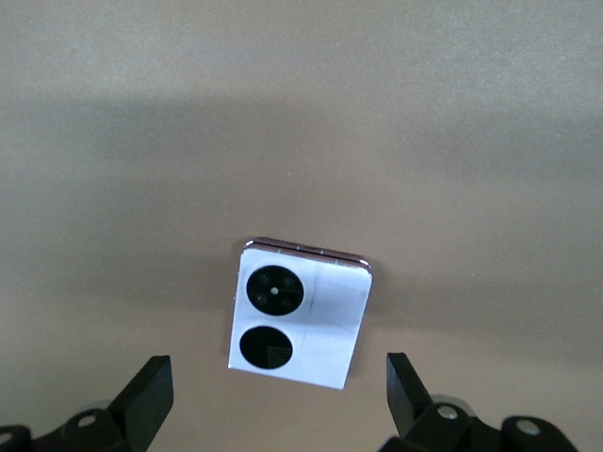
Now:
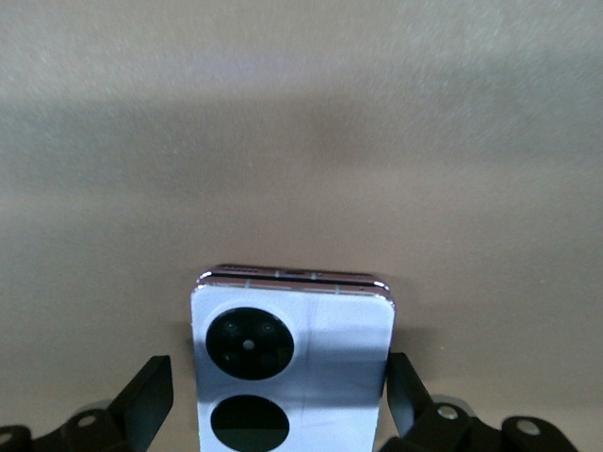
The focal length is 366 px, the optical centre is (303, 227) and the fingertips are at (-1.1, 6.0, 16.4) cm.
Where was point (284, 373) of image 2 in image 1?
[294, 313]
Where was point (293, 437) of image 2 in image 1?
[293, 361]
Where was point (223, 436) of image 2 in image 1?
[246, 354]
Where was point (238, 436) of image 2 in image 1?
[257, 355]
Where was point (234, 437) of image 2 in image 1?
[254, 355]
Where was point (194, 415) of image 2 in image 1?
[227, 339]
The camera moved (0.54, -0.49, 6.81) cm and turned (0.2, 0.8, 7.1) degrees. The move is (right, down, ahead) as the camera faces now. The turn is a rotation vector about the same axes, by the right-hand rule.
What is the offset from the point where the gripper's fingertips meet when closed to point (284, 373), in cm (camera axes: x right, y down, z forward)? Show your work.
In image 1: (294, 313)
Lens distortion: small
Without the rotation = (294, 313) rotated by (-0.2, -0.8, -7.1) degrees = (300, 315)
Shift in y = 315 − 373 = -58 px
Pixels from centre = 315 − 227 = 88 px
Depth = (focal length × move down − pixels from centre × move ahead) ÷ shift = (366 × (-0.49) − 88 × 6.81) ÷ (-58) = (-179.34 − 599.28) ÷ (-58) = -778.62 ÷ (-58) = 13.4 cm
Right of the camera = (x − centre x) × depth ÷ focal length = (284 − 303) × 13.4 ÷ 366 = -0.7 cm
Down from the camera = (y − centre y) × depth ÷ focal length = (373 − 227) × 13.4 ÷ 366 = 5.3 cm
Offset = (right, down, depth) − fingertips = (-0.7, 5.3, 13.4) − (-1.1, 6.0, 16.4) = (0.4, -0.7, -3.0) cm
Between the fingers? maybe
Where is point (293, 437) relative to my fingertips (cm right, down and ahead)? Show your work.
In image 1: (293, 361)
Lens distortion: small
Without the rotation = (293, 361) rotated by (-0.2, -0.8, -7.1) degrees = (305, 363)
Shift in y = 363 − 437 = -74 px
Pixels from centre = 363 − 227 = 136 px
Depth = (focal length × move down − pixels from centre × move ahead) ÷ shift = (366 × (-0.49) − 136 × 6.81) ÷ (-74) = (-179.34 − 926.16) ÷ (-74) = -1105.5 ÷ (-74) = 14.9 cm
Right of the camera = (x − centre x) × depth ÷ focal length = (293 − 303) × 14.9 ÷ 366 = -0.4 cm
Down from the camera = (y − centre y) × depth ÷ focal length = (437 − 227) × 14.9 ÷ 366 = 8.5 cm
Offset = (right, down, depth) − fingertips = (-0.4, 8.5, 14.9) − (-1.1, 6.0, 16.4) = (0.7, 2.5, -1.5) cm
Between the fingers? no
